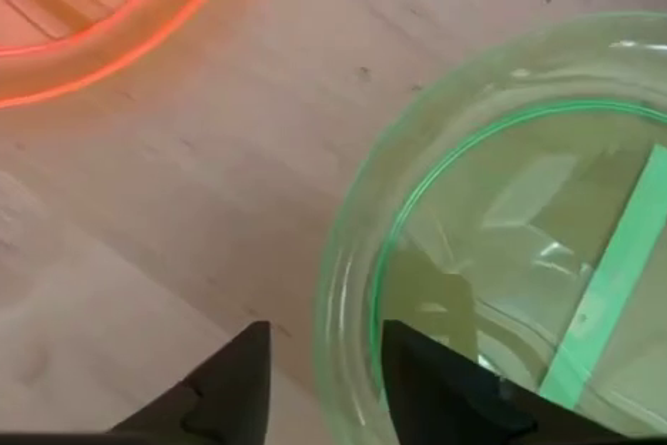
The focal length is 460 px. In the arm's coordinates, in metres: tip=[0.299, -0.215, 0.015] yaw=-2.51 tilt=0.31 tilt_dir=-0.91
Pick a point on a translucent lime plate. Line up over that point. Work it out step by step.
Translucent lime plate: at (563, 271)
Where the gripper would land: (317, 319)
Gap right in the picture ≈ 0.072 m
Gap up in the picture ≈ 0.014 m
Picture right, in the arm's axes = (cos(yaw), sin(yaw)) = (cos(-2.51), sin(-2.51)) = (-0.807, -0.590)
Picture up, in the arm's axes = (-sin(yaw), cos(yaw)) = (0.590, -0.807)
Move = gap right × picture right + gap up × picture up = 0.072 × (-0.807, -0.590) + 0.014 × (0.590, -0.807) = (-0.050, -0.054) m
Goal = tip + move = (0.299, -0.215) + (-0.050, -0.054) = (0.249, -0.269) m
Distance to move = √((-0.050)² + (-0.054)²) = 0.074 m
Lined up to begin with (within 0.02 m)? 0.074 ≥ 0.02, so no
